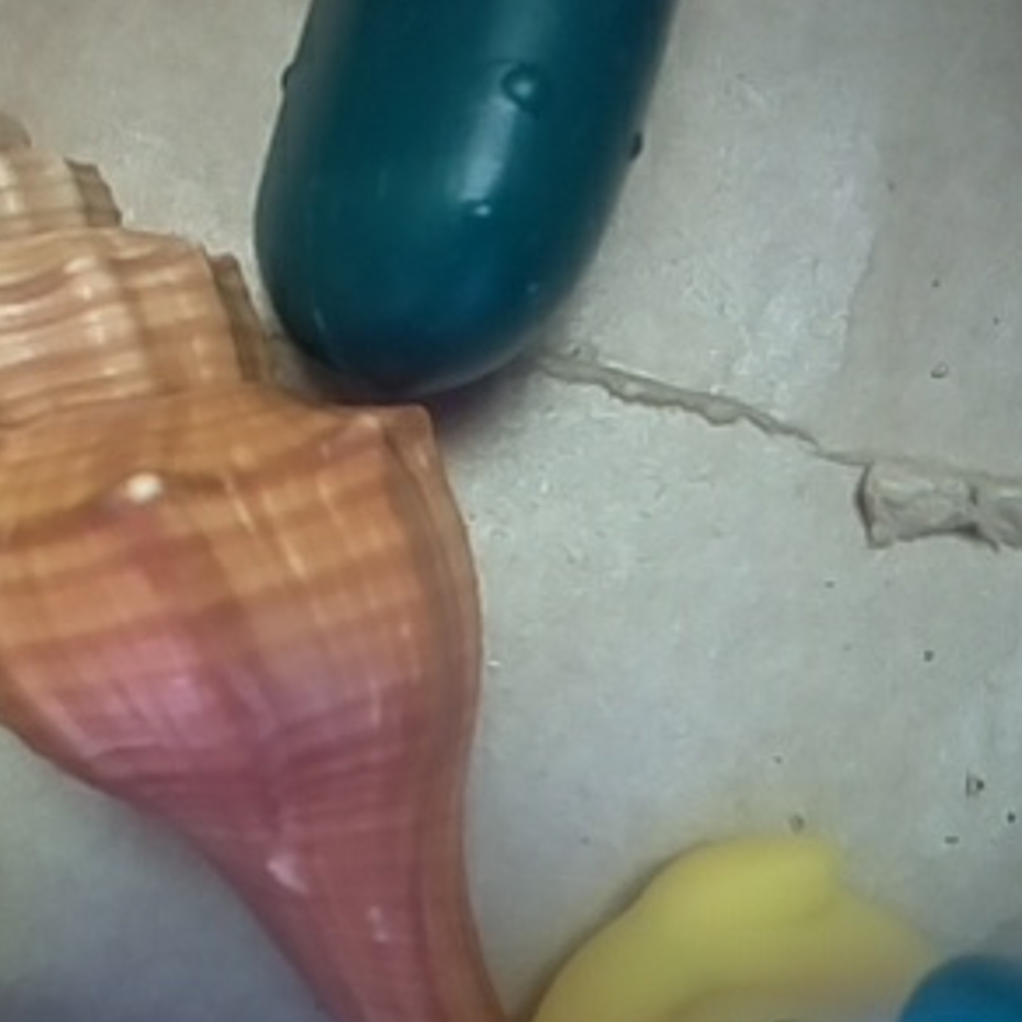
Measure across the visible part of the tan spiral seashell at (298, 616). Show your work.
Actual size ≈ 2.7 cm
Opposite edges: (115, 797), (442, 475)
Apparent size = √((442 - 115)² + (797 - 475)²) = 459 px
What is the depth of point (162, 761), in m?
0.065
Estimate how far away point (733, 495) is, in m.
0.085
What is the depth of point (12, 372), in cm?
6.3
